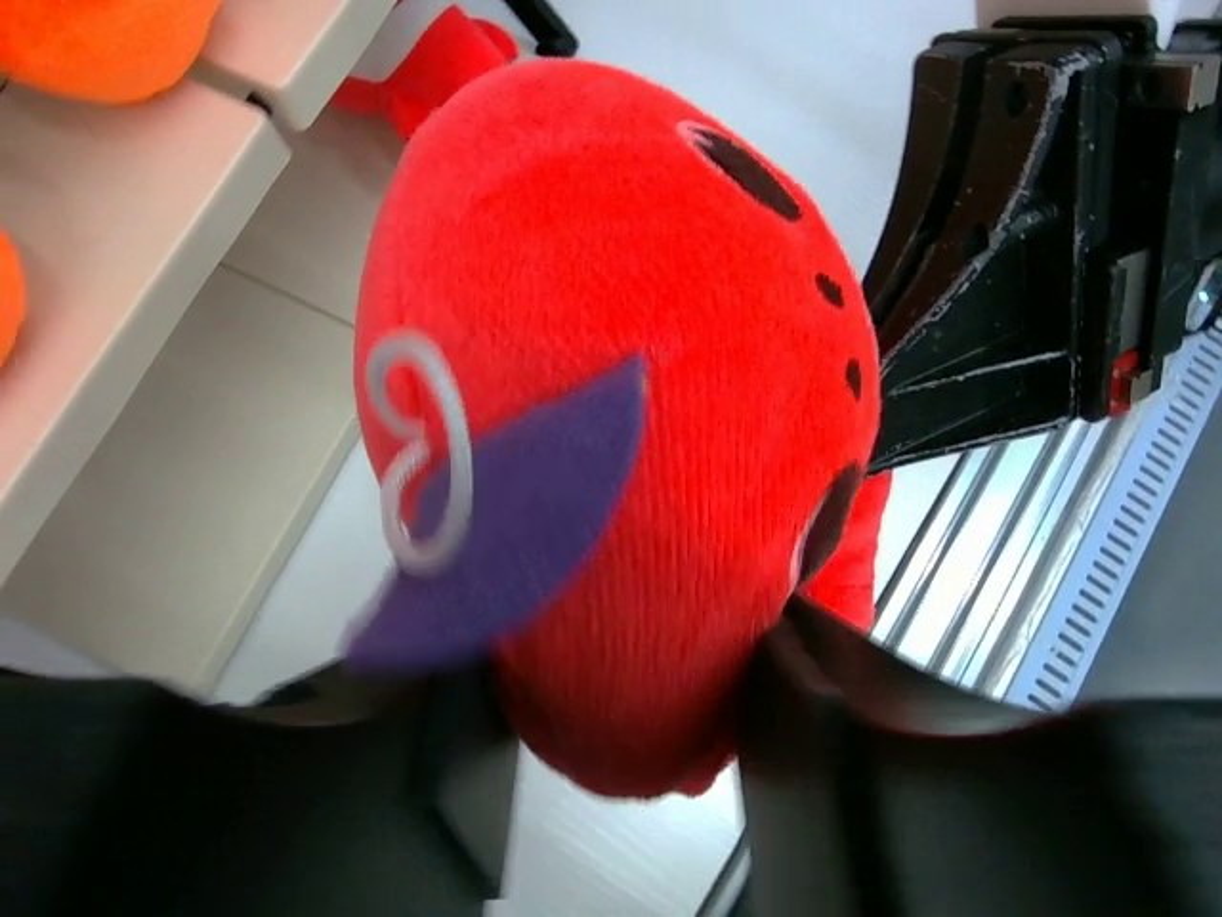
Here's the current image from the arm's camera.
true width of the red toy seen at 617,352: 75 millimetres
the red toy seen at 617,352 depth (from camera): 92 millimetres
est. distance the red toy seen at 617,352 to the purple tag seen at 554,469: 16 millimetres
